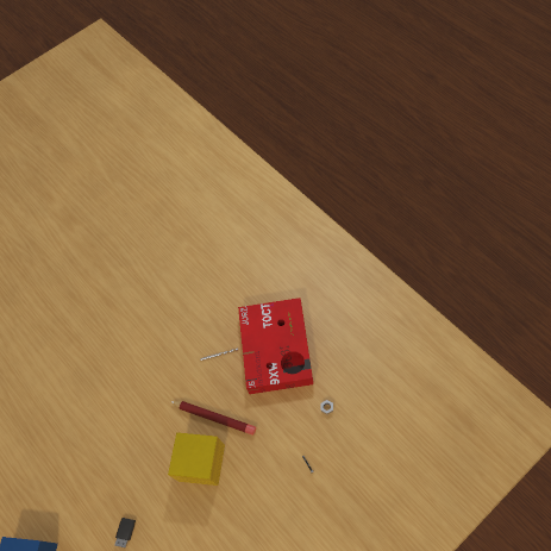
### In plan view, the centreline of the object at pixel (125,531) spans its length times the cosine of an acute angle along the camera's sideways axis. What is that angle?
77 deg

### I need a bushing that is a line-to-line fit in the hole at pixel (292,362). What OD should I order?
3.2 cm

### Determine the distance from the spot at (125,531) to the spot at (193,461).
12.6 cm

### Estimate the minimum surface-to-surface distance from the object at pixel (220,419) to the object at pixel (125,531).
14.8 cm

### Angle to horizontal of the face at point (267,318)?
0 deg

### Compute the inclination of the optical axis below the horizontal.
61 deg

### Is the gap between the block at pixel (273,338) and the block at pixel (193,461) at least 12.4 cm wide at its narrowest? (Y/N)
N

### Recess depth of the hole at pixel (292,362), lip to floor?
2.0 cm

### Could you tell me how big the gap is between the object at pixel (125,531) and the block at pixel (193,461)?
6.9 cm

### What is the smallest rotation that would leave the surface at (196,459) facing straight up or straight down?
0 deg

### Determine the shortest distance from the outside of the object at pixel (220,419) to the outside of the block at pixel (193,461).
2.3 cm

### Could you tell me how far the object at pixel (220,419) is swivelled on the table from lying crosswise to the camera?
21 deg

